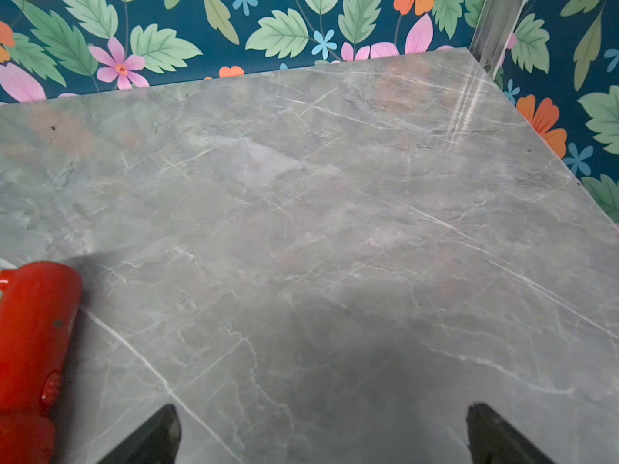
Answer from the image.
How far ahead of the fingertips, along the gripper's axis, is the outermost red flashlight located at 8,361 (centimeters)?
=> 5.0 cm.
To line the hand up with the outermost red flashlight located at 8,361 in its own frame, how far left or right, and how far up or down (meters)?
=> 0.163 m to the left, 0.027 m down.
